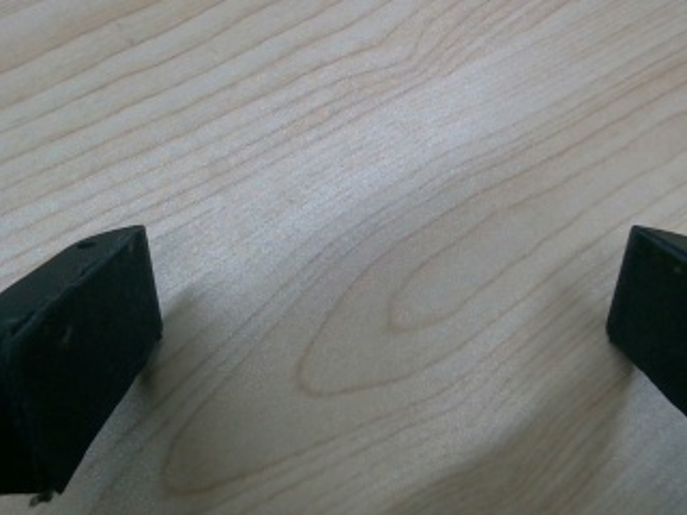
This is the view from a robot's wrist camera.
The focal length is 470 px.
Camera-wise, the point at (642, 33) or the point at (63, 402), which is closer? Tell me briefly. Going with the point at (63, 402).
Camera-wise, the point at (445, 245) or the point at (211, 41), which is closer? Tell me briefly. Going with the point at (445, 245).
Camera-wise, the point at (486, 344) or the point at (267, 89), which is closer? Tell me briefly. Going with the point at (486, 344).
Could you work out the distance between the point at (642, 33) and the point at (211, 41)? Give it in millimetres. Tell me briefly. I get 118 mm.
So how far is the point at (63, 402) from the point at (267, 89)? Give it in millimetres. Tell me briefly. That's roughly 87 mm.
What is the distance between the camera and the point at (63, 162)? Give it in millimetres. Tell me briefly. I'd estimate 112 mm.
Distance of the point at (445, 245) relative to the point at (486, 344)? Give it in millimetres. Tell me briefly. Just about 23 mm.
